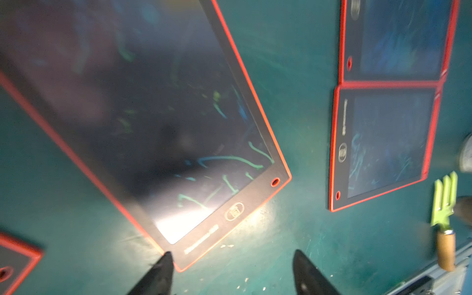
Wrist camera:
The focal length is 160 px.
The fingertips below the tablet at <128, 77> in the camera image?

yes

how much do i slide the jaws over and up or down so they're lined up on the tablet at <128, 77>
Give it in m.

left 0.074 metres, up 0.083 metres

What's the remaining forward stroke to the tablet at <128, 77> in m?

0.066 metres

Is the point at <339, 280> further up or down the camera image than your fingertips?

down

